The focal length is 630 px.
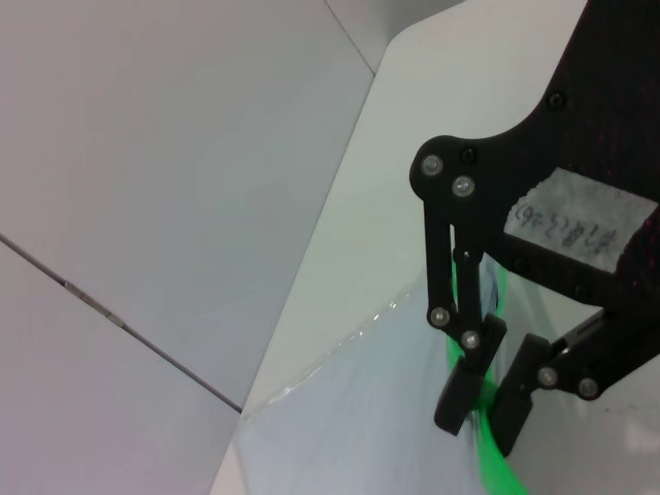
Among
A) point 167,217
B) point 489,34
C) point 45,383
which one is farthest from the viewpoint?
point 489,34

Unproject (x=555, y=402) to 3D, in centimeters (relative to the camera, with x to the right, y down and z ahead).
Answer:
(11.3, 7.4, 30.9)

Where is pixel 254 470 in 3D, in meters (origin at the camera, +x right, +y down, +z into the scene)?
(-0.045, 0.145, 0.416)

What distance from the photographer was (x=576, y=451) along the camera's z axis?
0.288m

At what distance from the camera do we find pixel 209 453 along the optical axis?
0.435 metres

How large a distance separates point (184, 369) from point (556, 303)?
9.55 inches

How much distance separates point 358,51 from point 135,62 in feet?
0.945

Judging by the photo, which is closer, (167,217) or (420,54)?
(167,217)

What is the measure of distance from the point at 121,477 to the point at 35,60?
254 mm

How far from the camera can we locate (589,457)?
283 millimetres

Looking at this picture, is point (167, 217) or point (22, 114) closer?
point (22, 114)

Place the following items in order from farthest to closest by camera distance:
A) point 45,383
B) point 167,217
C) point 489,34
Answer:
point 489,34 → point 167,217 → point 45,383

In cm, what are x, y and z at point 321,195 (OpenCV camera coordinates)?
(-0.2, -5.0, 57.0)

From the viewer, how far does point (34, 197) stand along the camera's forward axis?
0.364m

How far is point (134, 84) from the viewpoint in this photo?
42.6 cm

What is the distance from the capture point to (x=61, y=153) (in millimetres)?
379

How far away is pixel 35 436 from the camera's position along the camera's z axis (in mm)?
346

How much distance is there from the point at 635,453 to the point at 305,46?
1.443 ft

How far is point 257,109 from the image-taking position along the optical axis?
0.518m

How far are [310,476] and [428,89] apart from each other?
367mm

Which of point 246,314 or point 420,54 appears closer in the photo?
point 246,314

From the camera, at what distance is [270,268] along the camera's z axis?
50.5 cm

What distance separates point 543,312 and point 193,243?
0.785ft
